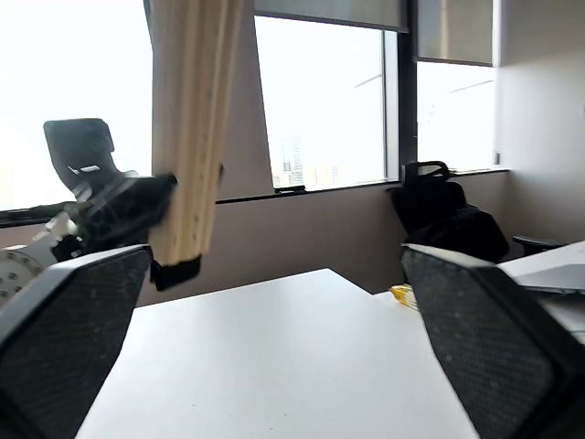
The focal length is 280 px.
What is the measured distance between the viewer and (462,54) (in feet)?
6.064

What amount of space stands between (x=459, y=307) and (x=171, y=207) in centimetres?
20.4

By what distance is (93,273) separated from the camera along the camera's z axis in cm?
6.9

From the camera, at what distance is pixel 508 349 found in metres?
0.055

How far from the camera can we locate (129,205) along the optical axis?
21.3cm

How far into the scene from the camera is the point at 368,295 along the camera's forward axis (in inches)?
29.72

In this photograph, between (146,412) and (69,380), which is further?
(146,412)

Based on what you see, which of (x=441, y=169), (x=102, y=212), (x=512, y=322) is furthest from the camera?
(x=441, y=169)

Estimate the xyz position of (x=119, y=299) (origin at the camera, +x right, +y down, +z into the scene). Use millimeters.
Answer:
(-46, 18, 79)

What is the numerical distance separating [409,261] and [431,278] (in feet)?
0.043

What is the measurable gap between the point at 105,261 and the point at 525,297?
0.099m

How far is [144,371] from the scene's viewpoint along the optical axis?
1.775 feet

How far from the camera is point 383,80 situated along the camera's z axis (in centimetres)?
179.9

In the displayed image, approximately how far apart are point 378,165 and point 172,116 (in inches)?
74.12

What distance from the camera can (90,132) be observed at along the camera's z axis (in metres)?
0.249

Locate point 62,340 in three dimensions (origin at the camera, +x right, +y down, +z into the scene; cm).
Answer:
(-4.8, 2.3, 6.0)

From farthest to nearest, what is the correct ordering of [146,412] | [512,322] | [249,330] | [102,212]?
1. [249,330]
2. [146,412]
3. [102,212]
4. [512,322]

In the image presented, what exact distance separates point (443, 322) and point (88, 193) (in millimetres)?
274

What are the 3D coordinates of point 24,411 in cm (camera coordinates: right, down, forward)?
(-4.9, 3.3, 5.1)

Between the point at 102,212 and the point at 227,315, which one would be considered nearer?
the point at 102,212

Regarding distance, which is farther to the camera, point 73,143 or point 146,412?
point 146,412

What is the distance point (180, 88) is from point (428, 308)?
0.634 feet

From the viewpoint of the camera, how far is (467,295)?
65 millimetres
